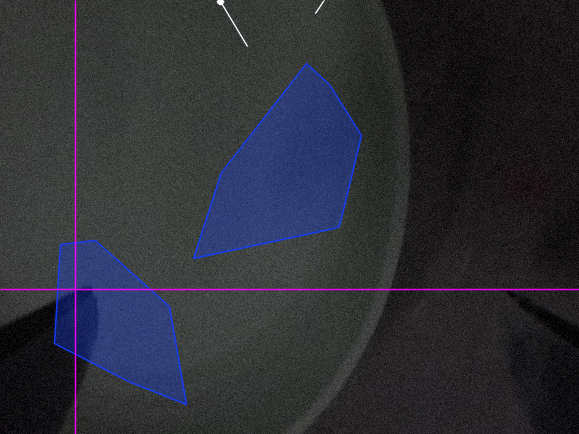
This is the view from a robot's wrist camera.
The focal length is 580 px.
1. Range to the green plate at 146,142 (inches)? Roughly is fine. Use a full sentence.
The green plate at 146,142 appears at a camera distance of 8 inches.
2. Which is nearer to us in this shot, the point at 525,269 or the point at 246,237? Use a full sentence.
Between the point at 525,269 and the point at 246,237, the one closer to the camera is the point at 525,269.
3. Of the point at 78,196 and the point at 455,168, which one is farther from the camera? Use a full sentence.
Seen from the camera, of the point at 455,168 and the point at 78,196 the further one is the point at 78,196.
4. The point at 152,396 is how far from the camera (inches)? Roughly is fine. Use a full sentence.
From the lens, the point at 152,396 is about 8 inches away.
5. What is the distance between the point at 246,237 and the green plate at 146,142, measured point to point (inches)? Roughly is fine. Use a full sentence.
Taking depth into account, the point at 246,237 and the green plate at 146,142 are 2 inches apart.
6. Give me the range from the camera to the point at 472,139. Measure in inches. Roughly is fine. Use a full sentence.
The estimated depth of the point at 472,139 from the camera is 6 inches.
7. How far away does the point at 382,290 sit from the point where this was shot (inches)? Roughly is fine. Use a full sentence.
The range from the camera to the point at 382,290 is 6 inches.
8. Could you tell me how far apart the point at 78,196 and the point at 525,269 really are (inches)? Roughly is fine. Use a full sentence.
The vector from the point at 78,196 to the point at 525,269 has a length of 6 inches.
